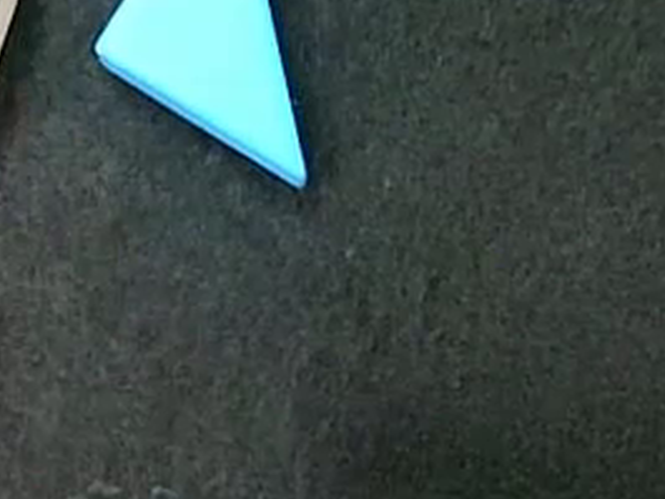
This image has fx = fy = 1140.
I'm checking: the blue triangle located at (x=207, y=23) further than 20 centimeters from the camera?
no
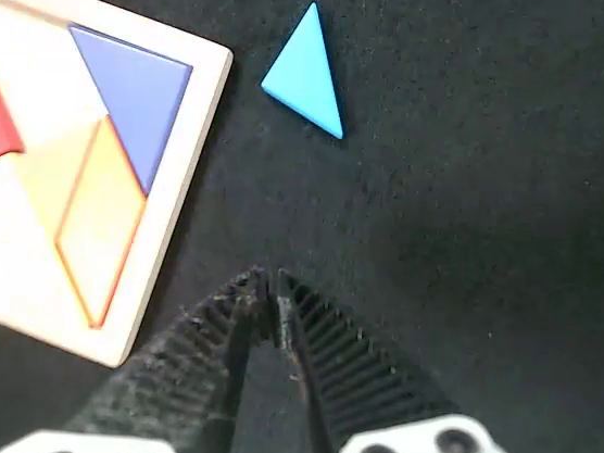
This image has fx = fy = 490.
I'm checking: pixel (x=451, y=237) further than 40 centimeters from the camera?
no
